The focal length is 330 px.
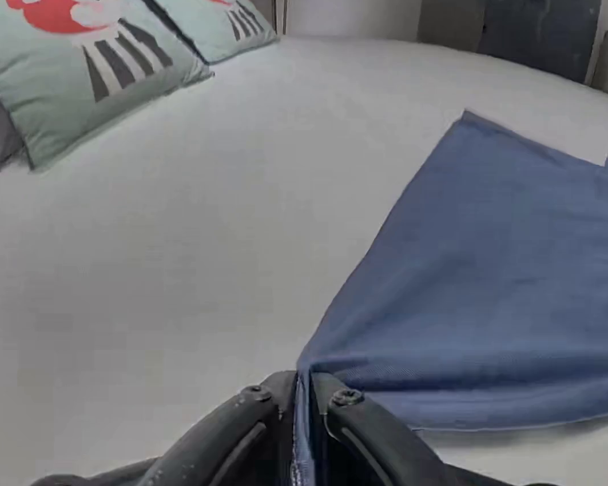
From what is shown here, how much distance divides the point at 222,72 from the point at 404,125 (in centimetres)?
45.2

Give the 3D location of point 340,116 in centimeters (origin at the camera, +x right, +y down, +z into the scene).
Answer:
(4.7, -16.9, 41.0)

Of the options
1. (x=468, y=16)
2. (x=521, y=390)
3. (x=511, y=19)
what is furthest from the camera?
(x=511, y=19)

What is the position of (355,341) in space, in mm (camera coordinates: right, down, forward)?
(27, 51, 163)

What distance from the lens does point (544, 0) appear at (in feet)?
5.440

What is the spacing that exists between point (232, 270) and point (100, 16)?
1.769 feet

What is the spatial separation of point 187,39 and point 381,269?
82.3 centimetres

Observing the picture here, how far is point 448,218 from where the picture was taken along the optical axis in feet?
0.778

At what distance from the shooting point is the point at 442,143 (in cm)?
33.9

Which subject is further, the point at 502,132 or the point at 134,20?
the point at 134,20

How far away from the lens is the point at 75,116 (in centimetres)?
36.8

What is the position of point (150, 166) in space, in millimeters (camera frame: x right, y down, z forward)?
(-168, -83, 324)

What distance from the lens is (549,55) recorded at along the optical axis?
1.960 meters

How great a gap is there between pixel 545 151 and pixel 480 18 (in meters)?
1.709

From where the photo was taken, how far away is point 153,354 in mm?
170

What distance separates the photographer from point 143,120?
43.0 cm

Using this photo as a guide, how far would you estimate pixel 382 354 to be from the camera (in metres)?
0.155

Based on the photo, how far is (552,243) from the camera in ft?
0.691

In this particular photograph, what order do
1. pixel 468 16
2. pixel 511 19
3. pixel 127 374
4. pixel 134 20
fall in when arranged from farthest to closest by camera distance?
pixel 511 19 → pixel 468 16 → pixel 134 20 → pixel 127 374

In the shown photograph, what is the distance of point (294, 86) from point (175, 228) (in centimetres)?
39.4

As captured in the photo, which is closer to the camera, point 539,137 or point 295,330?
point 295,330

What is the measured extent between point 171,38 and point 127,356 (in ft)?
1.958

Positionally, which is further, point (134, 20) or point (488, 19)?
point (488, 19)
